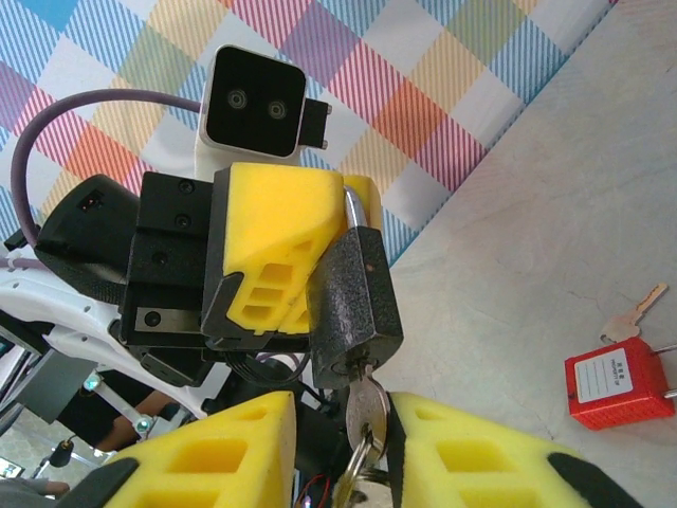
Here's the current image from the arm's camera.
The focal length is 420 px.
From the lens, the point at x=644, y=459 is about 209 millimetres away.
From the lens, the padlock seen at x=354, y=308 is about 87 millimetres away.
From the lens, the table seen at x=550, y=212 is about 402 millimetres away.
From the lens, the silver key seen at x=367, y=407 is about 86 millimetres away.
